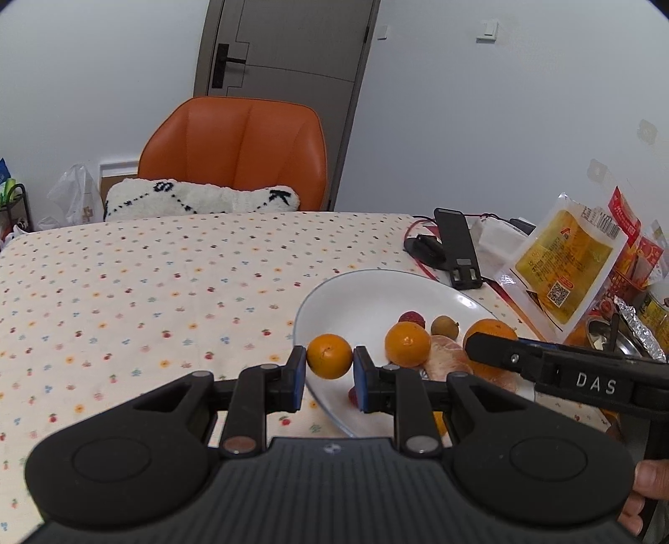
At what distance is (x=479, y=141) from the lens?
906 millimetres

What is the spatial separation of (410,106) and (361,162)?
17.91 inches

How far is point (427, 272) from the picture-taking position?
0.401m

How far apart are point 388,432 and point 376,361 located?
74 mm

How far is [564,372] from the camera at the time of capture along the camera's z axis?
11.0cm

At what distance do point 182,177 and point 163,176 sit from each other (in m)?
0.051

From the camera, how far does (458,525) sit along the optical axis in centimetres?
3.6

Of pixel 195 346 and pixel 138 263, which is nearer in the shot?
pixel 195 346

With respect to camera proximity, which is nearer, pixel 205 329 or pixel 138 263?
pixel 205 329

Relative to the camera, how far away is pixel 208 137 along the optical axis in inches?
26.28

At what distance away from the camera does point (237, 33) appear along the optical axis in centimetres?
109.5

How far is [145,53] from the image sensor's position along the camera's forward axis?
38.14 inches

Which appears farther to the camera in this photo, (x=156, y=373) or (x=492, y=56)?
(x=492, y=56)

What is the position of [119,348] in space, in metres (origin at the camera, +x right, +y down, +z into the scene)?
(-0.174, 0.056, 0.207)

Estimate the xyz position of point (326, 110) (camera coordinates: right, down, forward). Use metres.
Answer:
(-0.034, -0.928, 1.529)

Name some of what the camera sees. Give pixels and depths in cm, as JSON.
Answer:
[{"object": "small orange tangerine", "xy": [329, 356], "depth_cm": 15.0}, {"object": "dotted tablecloth", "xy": [126, 293], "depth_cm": 25.9}]

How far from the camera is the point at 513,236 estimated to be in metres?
0.396

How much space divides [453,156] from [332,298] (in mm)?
997
